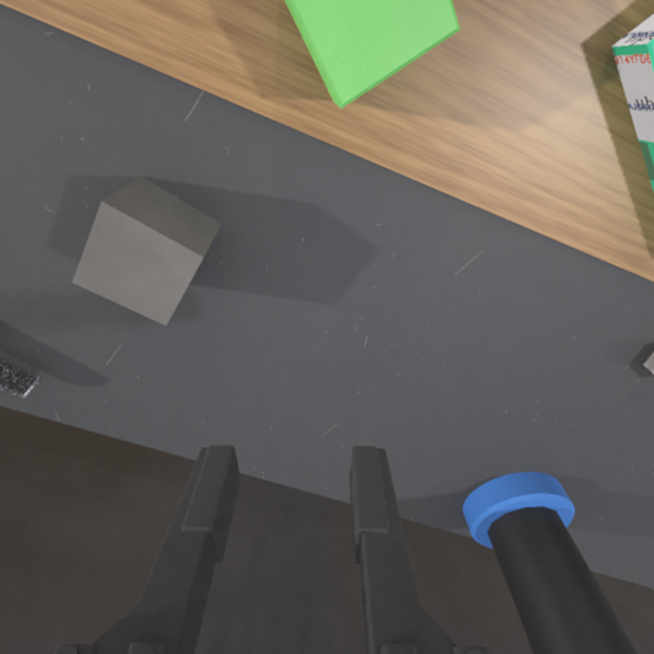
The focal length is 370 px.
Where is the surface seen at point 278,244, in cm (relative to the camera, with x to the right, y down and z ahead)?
(-2.5, -4.3, 19.5)

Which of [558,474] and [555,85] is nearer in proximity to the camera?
[555,85]

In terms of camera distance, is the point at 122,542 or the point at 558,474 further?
the point at 122,542

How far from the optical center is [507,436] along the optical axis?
0.292 meters

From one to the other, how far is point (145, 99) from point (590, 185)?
208 mm

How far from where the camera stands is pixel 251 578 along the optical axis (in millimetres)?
456

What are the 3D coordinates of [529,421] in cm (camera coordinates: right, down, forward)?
(15.4, 7.1, 28.4)

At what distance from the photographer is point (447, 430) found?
0.285 m

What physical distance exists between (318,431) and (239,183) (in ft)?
0.594

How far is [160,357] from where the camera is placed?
0.232 m

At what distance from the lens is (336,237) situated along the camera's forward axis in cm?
19.4

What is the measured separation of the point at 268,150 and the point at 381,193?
0.187 ft

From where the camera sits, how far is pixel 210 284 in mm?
205

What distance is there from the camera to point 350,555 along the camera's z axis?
21.59 inches

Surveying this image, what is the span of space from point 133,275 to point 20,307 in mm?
104

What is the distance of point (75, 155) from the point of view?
16.6cm

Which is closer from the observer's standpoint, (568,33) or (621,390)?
(568,33)
